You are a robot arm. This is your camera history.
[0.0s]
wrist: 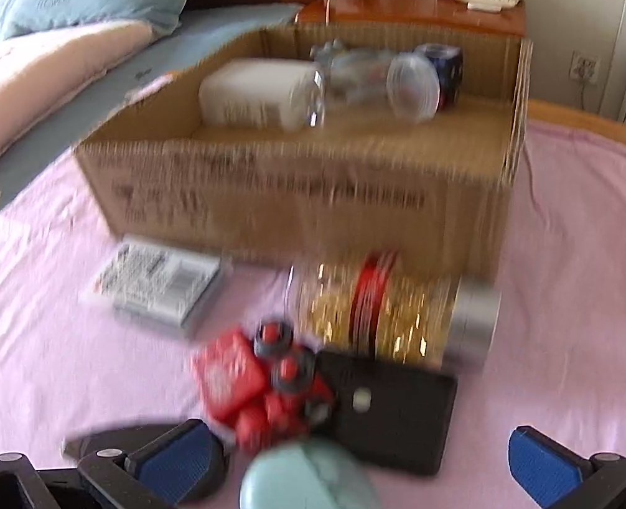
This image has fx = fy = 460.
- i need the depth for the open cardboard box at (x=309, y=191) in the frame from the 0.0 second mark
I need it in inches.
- Along the camera's viewing axis, the open cardboard box at (x=309, y=191) in the frame from the 0.0 second mark is 8.5 inches out.
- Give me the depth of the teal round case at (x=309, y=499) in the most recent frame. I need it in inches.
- The picture puts the teal round case at (x=309, y=499) in the most recent frame at a depth of 5.9 inches.
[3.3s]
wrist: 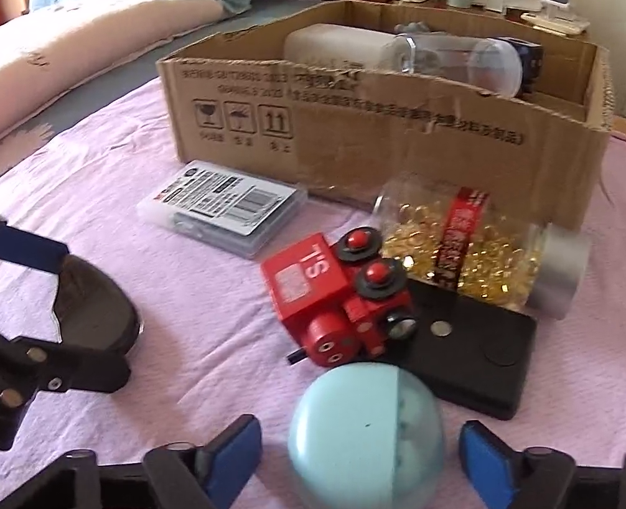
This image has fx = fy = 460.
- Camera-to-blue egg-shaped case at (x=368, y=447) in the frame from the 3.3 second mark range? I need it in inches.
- The depth of the blue egg-shaped case at (x=368, y=447) in the frame from the 3.3 second mark is 4.5 inches.
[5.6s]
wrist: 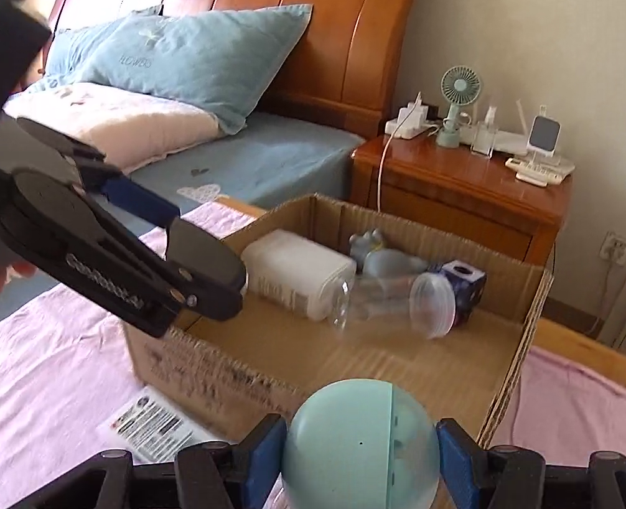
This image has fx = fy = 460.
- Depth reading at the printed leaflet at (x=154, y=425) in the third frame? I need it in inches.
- The picture puts the printed leaflet at (x=154, y=425) in the third frame at a depth of 11.5 inches.
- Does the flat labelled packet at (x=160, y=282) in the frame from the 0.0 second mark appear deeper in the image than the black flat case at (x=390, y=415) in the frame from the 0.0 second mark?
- yes
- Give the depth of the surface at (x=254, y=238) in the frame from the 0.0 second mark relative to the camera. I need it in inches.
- The camera depth at the surface at (x=254, y=238) in the frame from the 0.0 second mark is 9.9 inches.
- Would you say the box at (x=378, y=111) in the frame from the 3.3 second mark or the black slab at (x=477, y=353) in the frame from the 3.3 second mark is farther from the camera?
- Between the box at (x=378, y=111) in the frame from the 3.3 second mark and the black slab at (x=477, y=353) in the frame from the 3.3 second mark, the more distant from the lens is the box.
